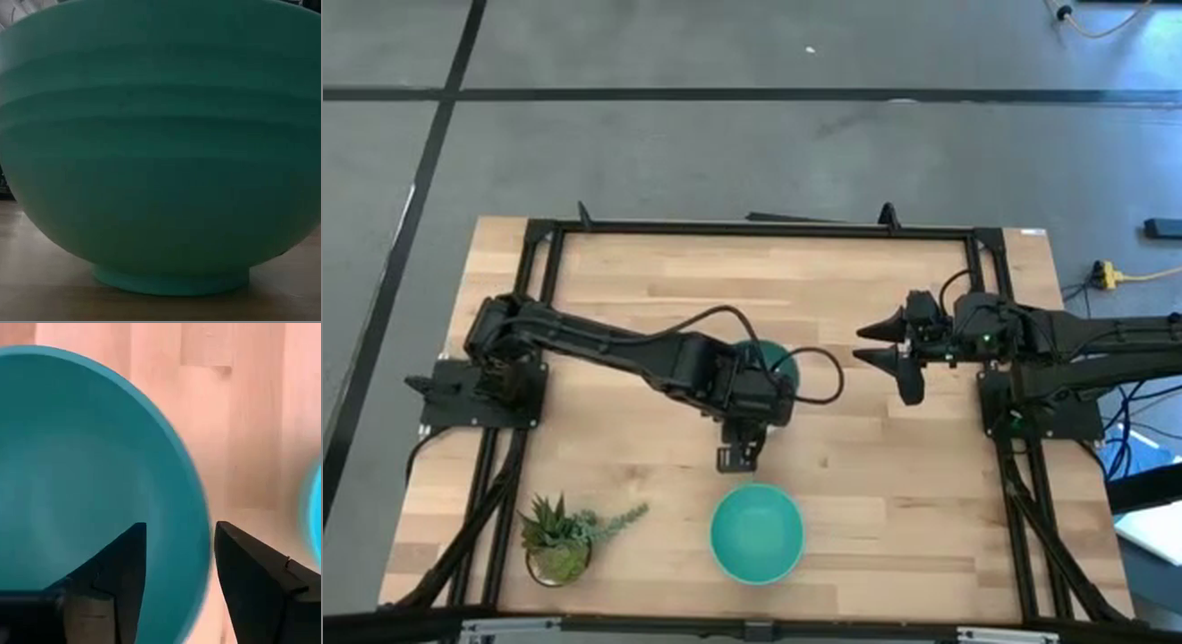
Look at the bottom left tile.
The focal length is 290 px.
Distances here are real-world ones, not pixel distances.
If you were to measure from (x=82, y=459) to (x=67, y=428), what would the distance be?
0.066 feet

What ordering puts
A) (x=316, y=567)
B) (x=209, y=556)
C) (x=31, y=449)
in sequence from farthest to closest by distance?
(x=316, y=567)
(x=31, y=449)
(x=209, y=556)

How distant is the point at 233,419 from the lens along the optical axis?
0.916ft

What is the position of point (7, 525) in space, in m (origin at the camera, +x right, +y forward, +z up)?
(-0.091, 0.169, -0.025)

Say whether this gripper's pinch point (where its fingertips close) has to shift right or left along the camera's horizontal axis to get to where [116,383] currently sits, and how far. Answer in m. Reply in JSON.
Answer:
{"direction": "left", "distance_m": 0.029}

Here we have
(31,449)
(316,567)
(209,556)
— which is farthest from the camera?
(316,567)

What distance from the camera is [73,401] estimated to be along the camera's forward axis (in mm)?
155

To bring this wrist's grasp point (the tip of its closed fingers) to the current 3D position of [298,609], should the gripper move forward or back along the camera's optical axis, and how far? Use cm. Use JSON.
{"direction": "back", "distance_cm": 5.5}

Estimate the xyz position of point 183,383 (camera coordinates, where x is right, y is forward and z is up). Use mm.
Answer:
(22, 282, 98)

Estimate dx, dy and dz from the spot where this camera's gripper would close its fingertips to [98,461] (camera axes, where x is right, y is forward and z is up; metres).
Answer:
(-0.046, 0.067, 0.033)

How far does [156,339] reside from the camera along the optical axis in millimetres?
285

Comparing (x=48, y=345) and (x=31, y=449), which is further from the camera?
(x=48, y=345)

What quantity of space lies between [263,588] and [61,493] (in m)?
0.141

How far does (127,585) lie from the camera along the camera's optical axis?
0.239 ft

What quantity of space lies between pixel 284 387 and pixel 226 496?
0.118m

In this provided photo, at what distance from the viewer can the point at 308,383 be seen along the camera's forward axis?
0.277m

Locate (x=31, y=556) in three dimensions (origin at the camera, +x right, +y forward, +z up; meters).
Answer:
(-0.078, 0.172, -0.044)

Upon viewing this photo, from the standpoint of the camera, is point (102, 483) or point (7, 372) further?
point (102, 483)

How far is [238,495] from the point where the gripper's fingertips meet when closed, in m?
0.182

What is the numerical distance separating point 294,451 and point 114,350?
201 mm

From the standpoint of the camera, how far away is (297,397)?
277mm

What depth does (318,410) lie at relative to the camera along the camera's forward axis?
0.276 meters

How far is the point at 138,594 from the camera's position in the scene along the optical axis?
0.089m

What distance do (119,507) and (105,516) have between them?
1.1 centimetres

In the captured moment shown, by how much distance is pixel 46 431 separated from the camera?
0.167 m

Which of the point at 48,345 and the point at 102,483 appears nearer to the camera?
the point at 102,483

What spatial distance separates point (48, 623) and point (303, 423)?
29.3 cm
